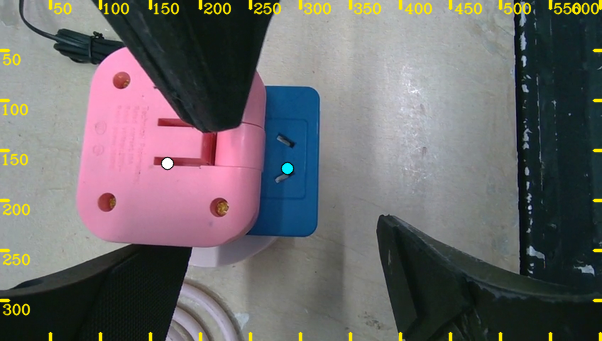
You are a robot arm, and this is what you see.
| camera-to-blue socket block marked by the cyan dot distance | 11.6 centimetres. |
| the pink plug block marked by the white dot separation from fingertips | 6.7 centimetres. |
